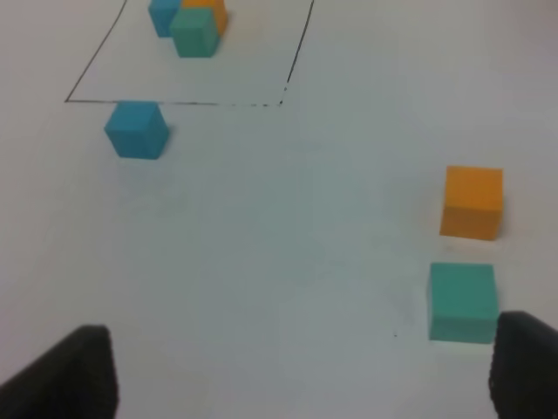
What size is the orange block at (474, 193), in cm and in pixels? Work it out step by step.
True span: about 5.3 cm
Edge pixels: (469, 237), (477, 168)
Span in pixels = sqrt((477 - 469)^2 + (237 - 168)^2) = 69 px
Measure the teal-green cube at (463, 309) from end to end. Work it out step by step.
True span: about 5.2 cm
Edge pixels: (463, 264), (463, 341)
Span in pixels = 341 - 264 = 77 px
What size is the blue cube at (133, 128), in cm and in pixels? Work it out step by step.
True span: about 6.0 cm
Edge pixels: (105, 127), (168, 131)
Span in pixels = sqrt((168 - 105)^2 + (131 - 127)^2) = 63 px
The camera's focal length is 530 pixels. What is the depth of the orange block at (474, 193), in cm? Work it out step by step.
Depth = focal length * true span / span in pixels = 530 * 5.3 / 69 = 40.7 cm
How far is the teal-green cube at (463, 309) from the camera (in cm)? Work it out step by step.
Depth = focal length * true span / span in pixels = 530 * 5.2 / 77 = 35.8 cm
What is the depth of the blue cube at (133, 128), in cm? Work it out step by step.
Depth = focal length * true span / span in pixels = 530 * 6.0 / 63 = 50.5 cm
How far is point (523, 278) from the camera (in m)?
0.386
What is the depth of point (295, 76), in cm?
56.3
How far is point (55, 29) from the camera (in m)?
0.680
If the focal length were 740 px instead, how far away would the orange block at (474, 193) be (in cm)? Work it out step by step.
Depth = focal length * true span / span in pixels = 740 * 5.3 / 69 = 56.8 cm
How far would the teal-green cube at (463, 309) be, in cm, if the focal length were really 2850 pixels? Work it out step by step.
Depth = focal length * true span / span in pixels = 2850 * 5.2 / 77 = 192.5 cm
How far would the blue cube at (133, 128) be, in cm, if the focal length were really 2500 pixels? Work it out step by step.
Depth = focal length * true span / span in pixels = 2500 * 6.0 / 63 = 238.1 cm
